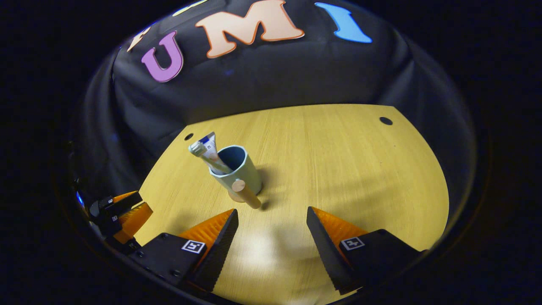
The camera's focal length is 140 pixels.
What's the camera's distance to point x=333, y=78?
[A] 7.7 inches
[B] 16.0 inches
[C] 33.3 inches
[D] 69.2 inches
[B]
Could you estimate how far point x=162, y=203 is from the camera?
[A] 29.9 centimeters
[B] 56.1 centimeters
[A]
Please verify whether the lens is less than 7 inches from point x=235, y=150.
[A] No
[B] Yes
[A]
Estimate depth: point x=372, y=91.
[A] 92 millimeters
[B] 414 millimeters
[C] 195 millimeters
[B]
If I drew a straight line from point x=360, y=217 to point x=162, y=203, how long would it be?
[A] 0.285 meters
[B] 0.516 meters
[B]
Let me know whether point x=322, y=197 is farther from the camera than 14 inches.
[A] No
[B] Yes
[A]
